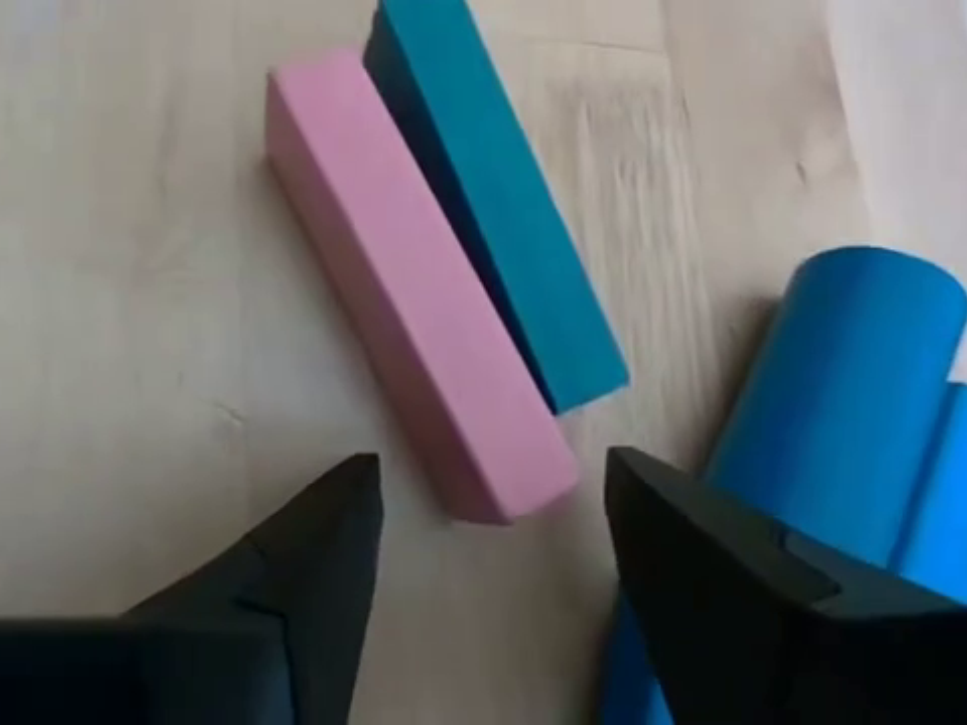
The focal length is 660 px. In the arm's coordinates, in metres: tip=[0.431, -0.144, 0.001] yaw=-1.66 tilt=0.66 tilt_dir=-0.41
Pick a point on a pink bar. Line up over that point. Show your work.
Pink bar: at (409, 303)
Where the gripper would land: (488, 475)
Offset right in the image ≈ -0.018 m
Offset up in the image ≈ 0.021 m
Image right, in the arm's axes = (cos(yaw), sin(yaw)) = (cos(-1.66), sin(-1.66)) = (-0.089, -0.996)
Image up, in the arm's axes = (-sin(yaw), cos(yaw)) = (0.996, -0.089)
Move = offset right × image right + offset up × image up = -0.018 × (-0.089, -0.996) + 0.021 × (0.996, -0.089) = (0.023, 0.016) m
Target = tip + move = (0.431, -0.144) + (0.023, 0.016) = (0.454, -0.128) m
Distance to move = √(0.023² + 0.016²) = 0.028 m
Already lined up (within 0.02 m)? 0.028 ≥ 0.02, so no
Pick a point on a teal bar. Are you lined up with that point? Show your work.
Teal bar: at (490, 192)
Where the gripper would land: (488, 475)
Offset right in the image ≈ -0.007 m
Offset up in the image ≈ 0.040 m
Image right, in the arm's axes = (cos(yaw), sin(yaw)) = (cos(-1.66), sin(-1.66)) = (-0.089, -0.996)
Image up, in the arm's axes = (-sin(yaw), cos(yaw)) = (0.996, -0.089)
Move = offset right × image right + offset up × image up = -0.007 × (-0.089, -0.996) + 0.040 × (0.996, -0.089) = (0.040, 0.003) m
Target = tip + move = (0.431, -0.144) + (0.040, 0.003) = (0.471, -0.141) m
Distance to move = √(0.040² + 0.003²) = 0.040 m
Lined up (within 0.02 m)? 0.040 ≥ 0.02, so no
